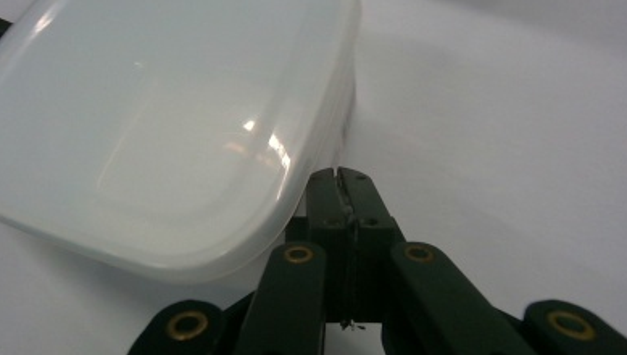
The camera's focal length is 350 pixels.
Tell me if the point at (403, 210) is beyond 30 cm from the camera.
no
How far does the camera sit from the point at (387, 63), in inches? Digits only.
6.9
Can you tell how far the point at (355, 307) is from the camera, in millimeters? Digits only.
79
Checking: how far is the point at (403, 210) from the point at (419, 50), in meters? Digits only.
0.084
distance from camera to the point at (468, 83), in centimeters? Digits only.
16.2
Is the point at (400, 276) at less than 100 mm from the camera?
yes
